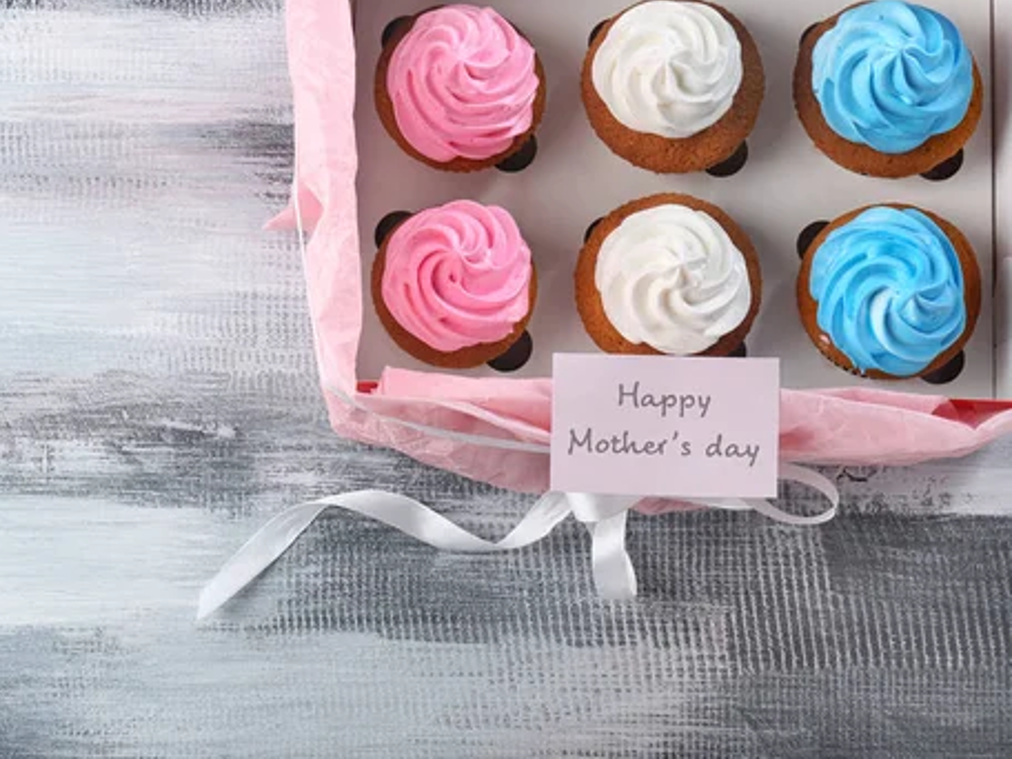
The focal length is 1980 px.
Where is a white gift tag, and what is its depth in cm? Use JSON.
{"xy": [666, 424], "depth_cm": 69.8}
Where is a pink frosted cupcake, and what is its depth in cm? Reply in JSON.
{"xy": [460, 89], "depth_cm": 74.0}
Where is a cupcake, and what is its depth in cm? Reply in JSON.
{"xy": [673, 85], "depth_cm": 73.4}
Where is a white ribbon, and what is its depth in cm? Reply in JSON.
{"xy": [464, 540], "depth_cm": 77.6}
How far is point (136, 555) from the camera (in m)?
0.811
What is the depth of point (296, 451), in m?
0.813
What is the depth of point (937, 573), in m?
0.795
